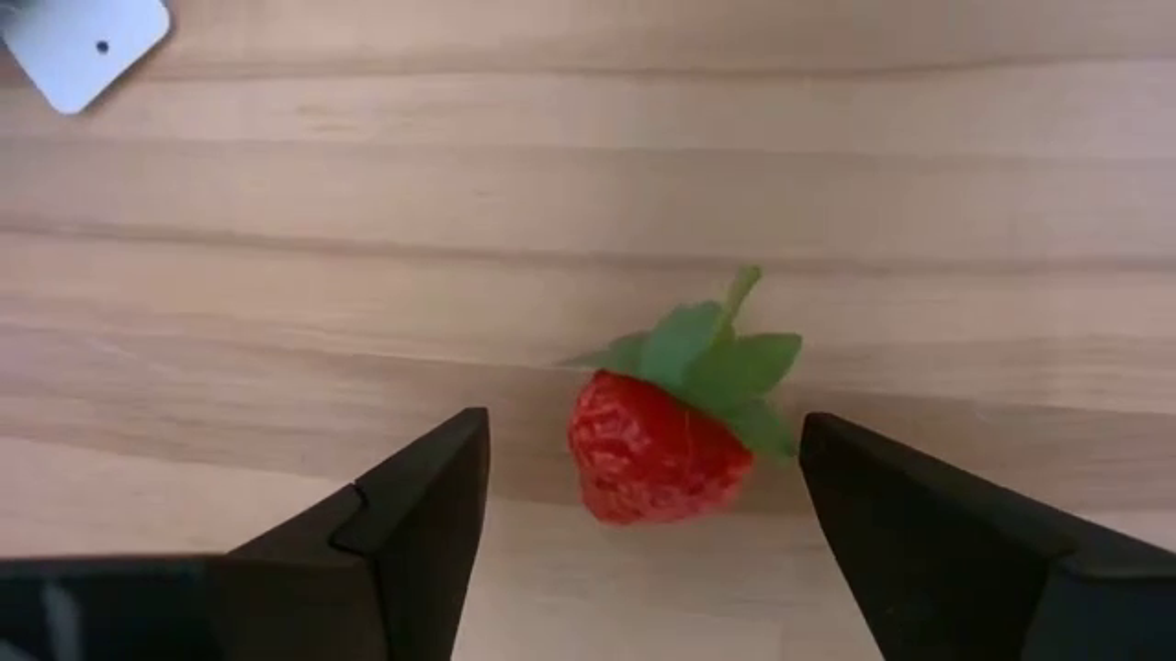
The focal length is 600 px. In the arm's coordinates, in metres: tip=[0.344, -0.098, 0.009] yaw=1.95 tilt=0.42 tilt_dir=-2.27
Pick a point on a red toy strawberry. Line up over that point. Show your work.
Red toy strawberry: pixel (675, 419)
Spot straight below the gripper: (641, 437)
Offset right in the image ≈ 0.006 m
Offset up in the image ≈ 0.005 m
Image right, in the arm's axes = (cos(yaw), sin(yaw)) = (cos(1.95), sin(1.95)) = (-0.370, 0.929)
Image up, in the arm's axes = (-sin(yaw), cos(yaw)) = (-0.929, -0.370)
Move = offset right * image right + offset up * image up = 0.006 * (-0.370, 0.929) + 0.005 * (-0.929, -0.370) = (-0.007, 0.004) m
New position = tip + move = (0.344, -0.098) + (-0.007, 0.004) = (0.337, -0.094) m
Length of the move = sqrt((-0.007)^2 + 0.004^2) = 0.008 m
Lined up already (within 0.02 m)? 0.008 < 0.02, so yes
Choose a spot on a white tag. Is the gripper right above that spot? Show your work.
White tag: pixel (76, 39)
Spot straight below the gripper: (641, 437)
Offset right in the image ≈ -0.136 m
Offset up in the image ≈ 0.089 m
Image right, in the arm's axes = (cos(yaw), sin(yaw)) = (cos(1.95), sin(1.95)) = (-0.370, 0.929)
Image up, in the arm's axes = (-sin(yaw), cos(yaw)) = (-0.929, -0.370)
Move = offset right * image right + offset up * image up = -0.136 * (-0.370, 0.929) + 0.089 * (-0.929, -0.370) = (-0.032, -0.159) m
New position = tip + move = (0.344, -0.098) + (-0.032, -0.159) = (0.312, -0.257) m
Length of the move = sqrt((-0.032)^2 + (-0.159)^2) = 0.162 m
Lined up (within 0.02 m)? 0.162 >= 0.02, so no
